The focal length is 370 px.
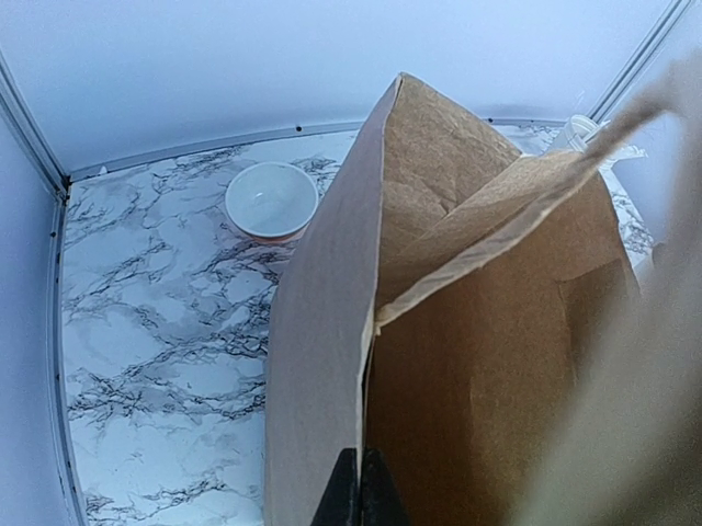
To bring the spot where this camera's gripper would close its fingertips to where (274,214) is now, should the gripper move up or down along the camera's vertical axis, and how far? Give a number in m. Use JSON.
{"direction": "up", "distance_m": 0.128}

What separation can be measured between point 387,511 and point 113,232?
0.53 metres

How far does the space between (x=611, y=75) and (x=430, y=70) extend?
20.03 inches

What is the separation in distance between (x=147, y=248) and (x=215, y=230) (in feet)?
0.33

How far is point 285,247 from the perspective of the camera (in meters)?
0.48

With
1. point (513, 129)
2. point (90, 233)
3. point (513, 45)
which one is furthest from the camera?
point (513, 129)

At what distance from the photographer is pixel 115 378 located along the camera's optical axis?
36.6cm

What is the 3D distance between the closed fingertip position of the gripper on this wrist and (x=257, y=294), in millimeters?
378

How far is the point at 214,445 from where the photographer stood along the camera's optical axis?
14.17 inches

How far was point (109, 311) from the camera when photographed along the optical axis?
0.40 m

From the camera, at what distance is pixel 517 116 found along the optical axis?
73.8 centimetres

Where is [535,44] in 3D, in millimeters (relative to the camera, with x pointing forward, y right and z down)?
(547, 331, -421)

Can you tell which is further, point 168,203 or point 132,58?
point 168,203

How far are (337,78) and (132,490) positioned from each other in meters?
0.63

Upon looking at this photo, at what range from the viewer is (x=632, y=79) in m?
0.64

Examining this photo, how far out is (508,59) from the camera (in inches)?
22.57

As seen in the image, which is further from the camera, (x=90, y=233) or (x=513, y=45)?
(x=513, y=45)

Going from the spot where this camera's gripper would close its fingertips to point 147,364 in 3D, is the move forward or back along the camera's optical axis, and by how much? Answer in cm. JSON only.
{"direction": "forward", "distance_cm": 29.1}

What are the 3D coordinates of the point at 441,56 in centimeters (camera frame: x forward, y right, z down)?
(54.0, 14.0, -35.8)

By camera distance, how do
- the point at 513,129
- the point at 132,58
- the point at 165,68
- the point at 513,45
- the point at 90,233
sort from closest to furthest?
the point at 132,58 → the point at 165,68 → the point at 90,233 → the point at 513,45 → the point at 513,129

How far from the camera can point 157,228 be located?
0.46 m

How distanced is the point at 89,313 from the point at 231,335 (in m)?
0.20

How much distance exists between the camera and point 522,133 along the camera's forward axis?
2.314ft

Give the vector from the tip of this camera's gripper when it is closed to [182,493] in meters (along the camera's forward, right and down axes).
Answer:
(0.235, -0.195, 0.194)

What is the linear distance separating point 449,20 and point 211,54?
35.7 cm

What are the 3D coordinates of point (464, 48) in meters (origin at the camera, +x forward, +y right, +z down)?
(0.532, 0.180, -0.374)
